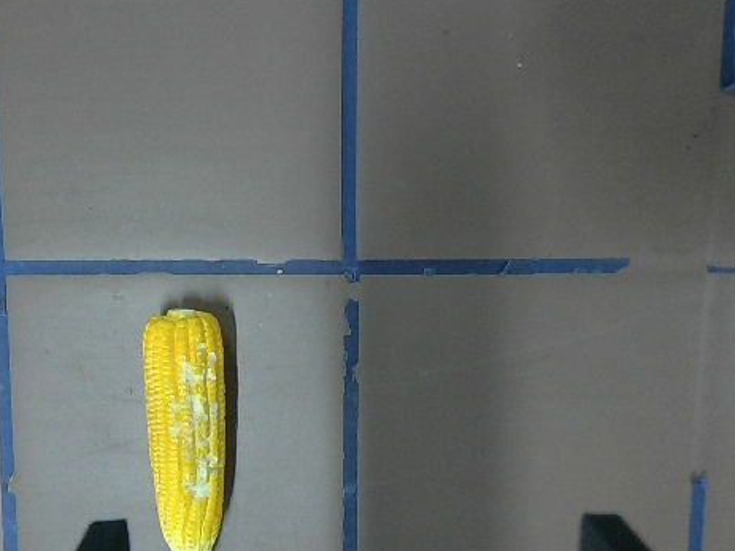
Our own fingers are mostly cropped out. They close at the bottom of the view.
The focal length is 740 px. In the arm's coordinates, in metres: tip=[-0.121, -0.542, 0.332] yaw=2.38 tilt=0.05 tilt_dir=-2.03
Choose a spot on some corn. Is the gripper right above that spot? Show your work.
Corn: pixel (183, 348)
Where the gripper would land: (321, 321)
Offset right in the image ≈ -0.087 m
Offset up in the image ≈ -0.009 m
Image right, in the arm's axes = (cos(yaw), sin(yaw)) = (cos(2.38), sin(2.38)) = (-0.724, 0.690)
Image up, in the arm's axes = (-sin(yaw), cos(yaw)) = (-0.690, -0.724)
Move = offset right × image right + offset up × image up = -0.087 × (-0.724, 0.690) + (-0.009) × (-0.690, -0.724) = (0.069, -0.054) m
New position = tip + move = (-0.121, -0.542) + (0.069, -0.054) = (-0.052, -0.596) m
Length of the move = √(0.069² + (-0.054)²) = 0.088 m
Lined up (within 0.02 m)? 0.088 ≥ 0.02, so no
